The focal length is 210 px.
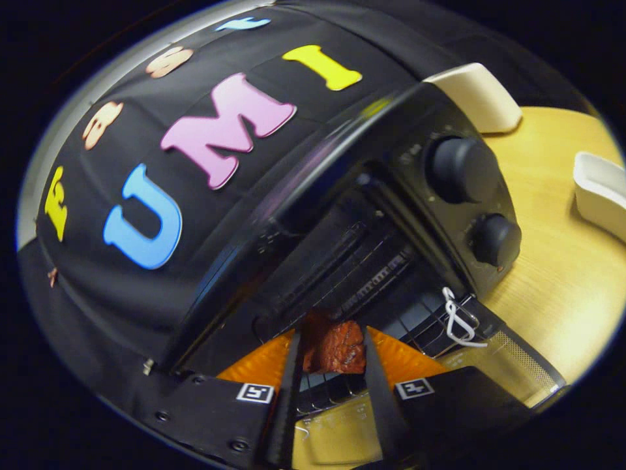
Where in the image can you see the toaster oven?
[360, 215]

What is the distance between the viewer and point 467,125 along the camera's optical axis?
0.233 ft

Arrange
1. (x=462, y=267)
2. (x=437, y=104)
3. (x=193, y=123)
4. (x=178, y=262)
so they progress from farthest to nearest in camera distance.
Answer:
(x=178, y=262) > (x=193, y=123) > (x=462, y=267) > (x=437, y=104)

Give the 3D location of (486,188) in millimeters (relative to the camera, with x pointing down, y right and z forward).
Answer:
(-26, 79, 72)

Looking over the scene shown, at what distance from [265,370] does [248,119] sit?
679 millimetres

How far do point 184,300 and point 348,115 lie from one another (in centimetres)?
89.0

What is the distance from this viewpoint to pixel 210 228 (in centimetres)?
59.9

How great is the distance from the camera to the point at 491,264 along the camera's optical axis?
9.4 centimetres

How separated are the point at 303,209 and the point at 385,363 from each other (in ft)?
0.30

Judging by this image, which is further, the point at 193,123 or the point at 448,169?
the point at 193,123

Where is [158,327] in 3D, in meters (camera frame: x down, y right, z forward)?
(0.403, -0.623, 0.598)

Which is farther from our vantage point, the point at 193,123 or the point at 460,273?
the point at 193,123

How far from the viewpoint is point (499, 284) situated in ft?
0.43

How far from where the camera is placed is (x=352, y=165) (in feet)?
0.25

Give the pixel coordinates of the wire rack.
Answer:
[372,277]

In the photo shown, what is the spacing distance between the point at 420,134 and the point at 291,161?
565 millimetres

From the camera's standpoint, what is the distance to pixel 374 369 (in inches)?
3.28

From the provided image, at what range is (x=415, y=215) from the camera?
90 mm

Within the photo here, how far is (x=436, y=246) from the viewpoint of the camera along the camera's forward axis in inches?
3.91
